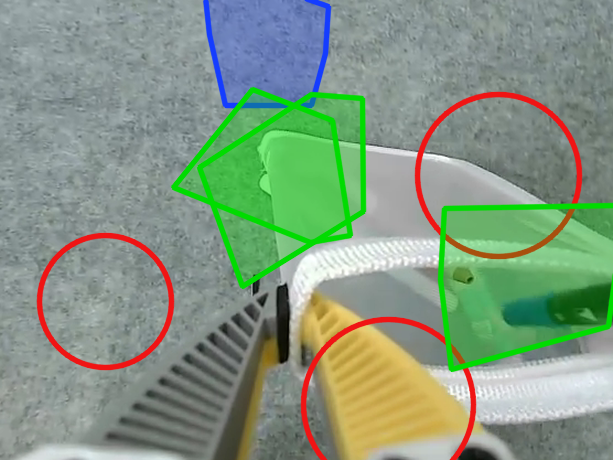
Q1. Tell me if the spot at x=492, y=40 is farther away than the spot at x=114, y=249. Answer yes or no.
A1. yes

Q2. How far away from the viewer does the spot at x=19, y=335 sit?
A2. Looks like 281 mm.

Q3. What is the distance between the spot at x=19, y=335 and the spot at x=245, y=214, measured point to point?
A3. Looks like 141 mm.

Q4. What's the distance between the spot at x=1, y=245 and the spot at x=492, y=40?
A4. 334 mm or so.

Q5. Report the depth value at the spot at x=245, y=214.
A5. About 305 mm from the camera.

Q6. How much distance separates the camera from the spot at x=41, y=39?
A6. I'd say 302 mm.

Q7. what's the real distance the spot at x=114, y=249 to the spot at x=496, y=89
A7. About 267 mm apart.

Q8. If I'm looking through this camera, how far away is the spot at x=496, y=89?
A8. I'd say 338 mm.

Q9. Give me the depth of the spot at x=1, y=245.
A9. Looks like 285 mm.

